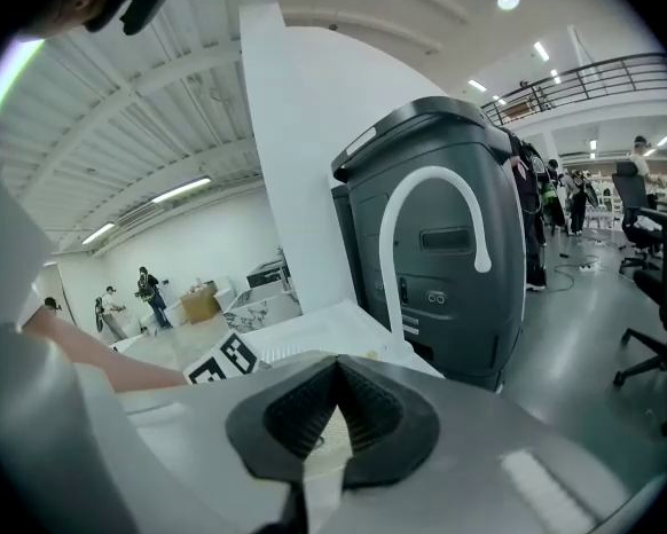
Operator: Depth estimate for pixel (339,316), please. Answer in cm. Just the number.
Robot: 60.6
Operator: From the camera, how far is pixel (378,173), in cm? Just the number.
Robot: 46.7
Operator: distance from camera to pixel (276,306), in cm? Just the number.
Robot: 93.3
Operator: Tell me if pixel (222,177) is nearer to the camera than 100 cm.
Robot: No
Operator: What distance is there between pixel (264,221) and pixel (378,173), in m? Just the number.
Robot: 3.723
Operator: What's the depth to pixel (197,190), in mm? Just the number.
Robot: 3068
